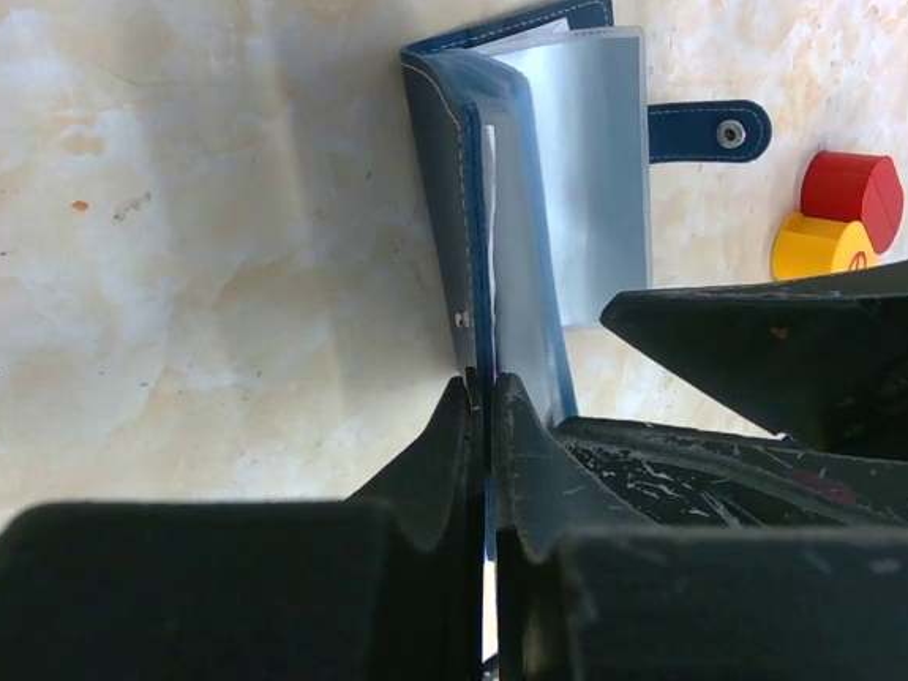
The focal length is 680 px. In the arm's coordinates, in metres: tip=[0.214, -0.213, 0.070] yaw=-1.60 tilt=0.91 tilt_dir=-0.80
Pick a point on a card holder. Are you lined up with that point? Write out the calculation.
Card holder: at (450, 79)
Spot straight below the gripper: (349, 330)
Gap right in the picture ≈ 0.008 m
Gap up in the picture ≈ 0.065 m
Picture right, in the arm's axes = (cos(yaw), sin(yaw)) = (cos(-1.60), sin(-1.60)) = (-0.029, -1.000)
Picture up, in the arm's axes = (-sin(yaw), cos(yaw)) = (1.000, -0.029)
Move = gap right × picture right + gap up × picture up = 0.008 × (-0.029, -1.000) + 0.065 × (1.000, -0.029) = (0.065, -0.010) m
New position = tip + move = (0.214, -0.213) + (0.065, -0.010) = (0.279, -0.223) m
Distance to move = √(0.065² + (-0.010)²) = 0.066 m
Lined up (within 0.02 m)? 0.066 ≥ 0.02, so no
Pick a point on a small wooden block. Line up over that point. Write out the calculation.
Small wooden block: at (823, 247)
Spot straight below the gripper: (349, 330)
Gap right in the picture ≈ 0.250 m
Gap up in the picture ≈ -0.004 m
Picture right, in the arm's axes = (cos(yaw), sin(yaw)) = (cos(-1.60), sin(-1.60)) = (-0.029, -1.000)
Picture up, in the arm's axes = (-sin(yaw), cos(yaw)) = (1.000, -0.029)
Move = gap right × picture right + gap up × picture up = 0.250 × (-0.029, -1.000) + (-0.004) × (1.000, -0.029) = (-0.011, -0.250) m
New position = tip + move = (0.214, -0.213) + (-0.011, -0.250) = (0.203, -0.463) m
Distance to move = √((-0.011)² + (-0.250)²) = 0.250 m
Lined up before the move (within 0.02 m)? 0.250 ≥ 0.02, so no
